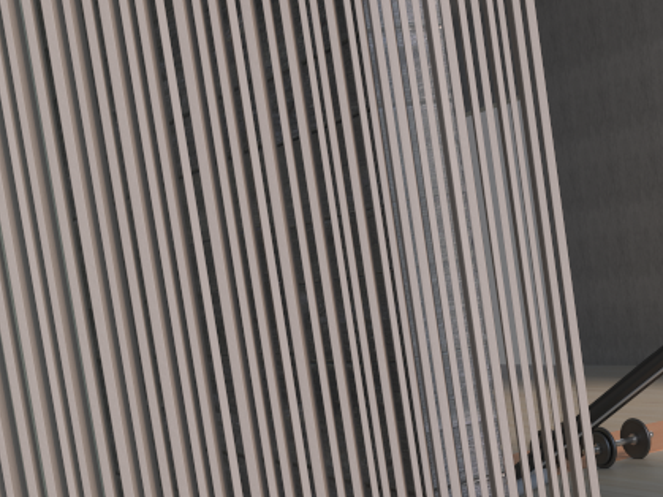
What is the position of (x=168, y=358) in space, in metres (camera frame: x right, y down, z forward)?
(-0.26, 0.18, 2.32)

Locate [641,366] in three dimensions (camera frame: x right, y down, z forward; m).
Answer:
(1.06, 0.40, 4.73)

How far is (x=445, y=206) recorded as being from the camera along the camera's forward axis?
8.29 feet

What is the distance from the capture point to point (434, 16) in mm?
2543

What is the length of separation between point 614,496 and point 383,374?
9.01 ft

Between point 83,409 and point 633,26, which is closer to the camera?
point 83,409

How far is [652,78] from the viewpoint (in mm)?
9090

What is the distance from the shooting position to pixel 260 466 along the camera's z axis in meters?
2.39

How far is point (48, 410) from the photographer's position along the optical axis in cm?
226

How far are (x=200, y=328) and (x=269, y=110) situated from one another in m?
0.39

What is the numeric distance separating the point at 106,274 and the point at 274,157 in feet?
1.12

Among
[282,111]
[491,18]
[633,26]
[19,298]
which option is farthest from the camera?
[633,26]

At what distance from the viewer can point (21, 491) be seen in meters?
2.24

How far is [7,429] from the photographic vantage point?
87.6 inches

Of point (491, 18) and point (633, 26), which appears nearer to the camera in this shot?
point (491, 18)

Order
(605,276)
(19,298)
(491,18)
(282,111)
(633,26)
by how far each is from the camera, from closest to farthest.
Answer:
(19,298)
(282,111)
(491,18)
(633,26)
(605,276)

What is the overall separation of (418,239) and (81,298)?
23.6 inches

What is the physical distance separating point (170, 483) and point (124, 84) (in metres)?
0.64

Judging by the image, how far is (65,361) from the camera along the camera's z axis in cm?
225

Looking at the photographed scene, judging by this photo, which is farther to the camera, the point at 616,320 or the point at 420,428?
the point at 616,320

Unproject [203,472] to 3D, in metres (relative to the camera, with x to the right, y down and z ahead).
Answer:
(-0.21, 0.37, 2.32)

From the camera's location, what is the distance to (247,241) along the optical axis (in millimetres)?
2383

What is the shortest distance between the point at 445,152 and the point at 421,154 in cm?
7
